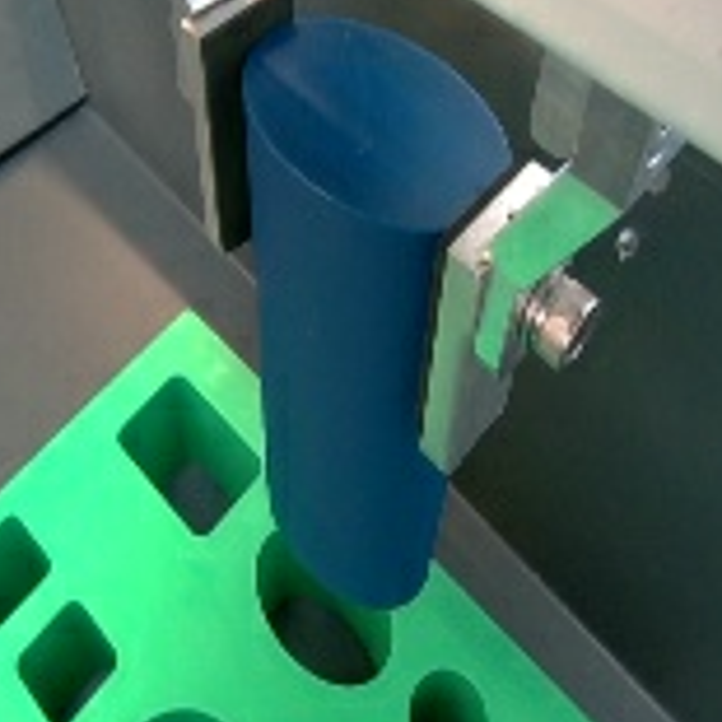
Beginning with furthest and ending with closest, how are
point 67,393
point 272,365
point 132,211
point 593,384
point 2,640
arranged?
1. point 132,211
2. point 67,393
3. point 593,384
4. point 2,640
5. point 272,365

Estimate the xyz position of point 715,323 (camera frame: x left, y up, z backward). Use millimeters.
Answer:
(-116, 9, -248)

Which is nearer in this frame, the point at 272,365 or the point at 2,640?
the point at 272,365

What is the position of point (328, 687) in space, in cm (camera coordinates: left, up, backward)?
(1.1, -8.3, -24.1)

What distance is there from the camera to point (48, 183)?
420mm

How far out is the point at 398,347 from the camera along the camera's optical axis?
0.458 feet

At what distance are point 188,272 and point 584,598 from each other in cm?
23.4

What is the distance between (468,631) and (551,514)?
0.238 feet

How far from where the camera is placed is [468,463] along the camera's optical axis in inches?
13.00

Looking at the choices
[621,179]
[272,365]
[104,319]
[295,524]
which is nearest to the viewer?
[621,179]

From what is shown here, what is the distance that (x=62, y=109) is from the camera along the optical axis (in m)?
0.445

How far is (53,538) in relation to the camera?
0.260 m

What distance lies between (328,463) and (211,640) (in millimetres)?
112

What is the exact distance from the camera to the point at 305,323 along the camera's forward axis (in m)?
0.141

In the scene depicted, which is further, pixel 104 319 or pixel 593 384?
pixel 104 319

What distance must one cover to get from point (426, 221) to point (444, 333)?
1.5cm

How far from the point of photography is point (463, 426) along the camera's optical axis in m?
0.140

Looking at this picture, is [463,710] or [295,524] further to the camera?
[463,710]

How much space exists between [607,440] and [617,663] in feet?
0.250

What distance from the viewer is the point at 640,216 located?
25.6cm

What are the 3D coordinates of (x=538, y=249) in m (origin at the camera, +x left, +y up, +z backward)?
(-0.026, 0.012, -0.112)

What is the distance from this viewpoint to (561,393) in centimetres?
29.2

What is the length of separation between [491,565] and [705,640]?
86 millimetres
